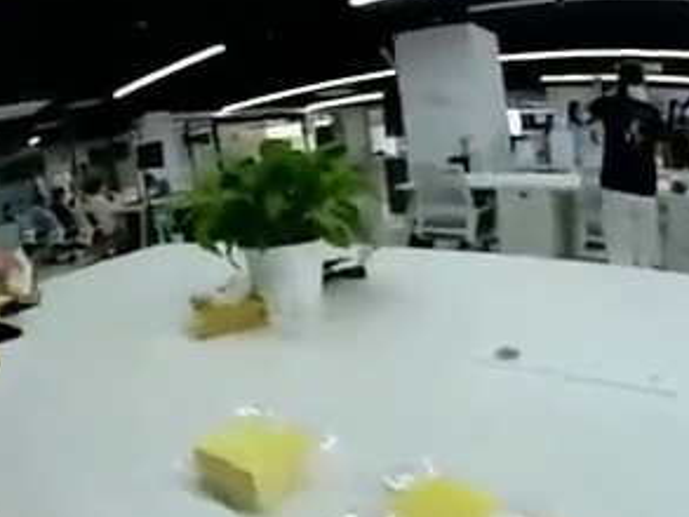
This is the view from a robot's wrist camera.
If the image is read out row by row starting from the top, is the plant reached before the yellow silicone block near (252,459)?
Yes.

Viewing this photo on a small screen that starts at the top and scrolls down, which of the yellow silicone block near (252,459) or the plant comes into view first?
The plant.

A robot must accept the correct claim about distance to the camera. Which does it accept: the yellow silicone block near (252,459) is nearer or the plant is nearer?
The yellow silicone block is nearer.

